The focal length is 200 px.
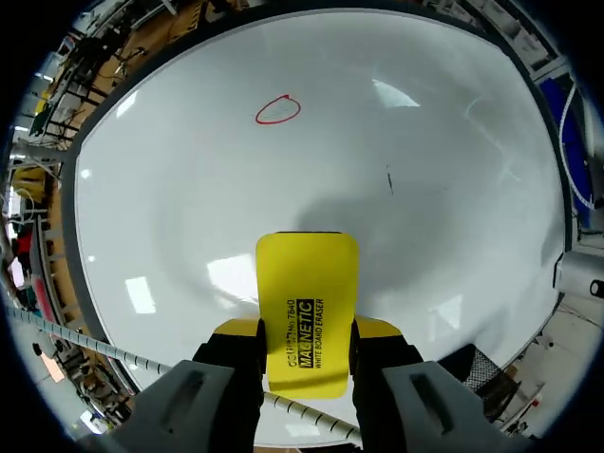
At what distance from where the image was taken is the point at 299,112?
0.145m

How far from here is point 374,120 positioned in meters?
0.141

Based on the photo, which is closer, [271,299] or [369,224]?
[271,299]

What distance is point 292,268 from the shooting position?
0.086 metres

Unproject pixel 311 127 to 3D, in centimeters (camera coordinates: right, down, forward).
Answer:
(0.7, -7.8, 14.5)

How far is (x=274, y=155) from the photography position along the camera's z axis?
0.147 meters

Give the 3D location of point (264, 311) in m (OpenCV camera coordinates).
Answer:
(-0.018, 0.039, 0.086)

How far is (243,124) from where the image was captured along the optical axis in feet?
0.485

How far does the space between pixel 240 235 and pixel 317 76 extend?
0.504 ft

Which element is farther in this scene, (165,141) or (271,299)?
(165,141)

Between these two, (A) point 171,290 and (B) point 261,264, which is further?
(A) point 171,290

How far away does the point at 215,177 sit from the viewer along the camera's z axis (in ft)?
0.495

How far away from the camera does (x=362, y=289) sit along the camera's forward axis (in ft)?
0.481

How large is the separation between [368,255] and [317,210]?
52mm

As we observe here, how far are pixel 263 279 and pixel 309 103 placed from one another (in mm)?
141

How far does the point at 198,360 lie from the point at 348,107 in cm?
18.7

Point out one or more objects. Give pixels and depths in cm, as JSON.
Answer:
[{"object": "board", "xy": [169, 217], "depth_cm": 15.5}, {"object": "small dark tick", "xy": [389, 179], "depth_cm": 14.2}, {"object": "eraser", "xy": [308, 278], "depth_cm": 8.5}]

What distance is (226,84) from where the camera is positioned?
148 millimetres
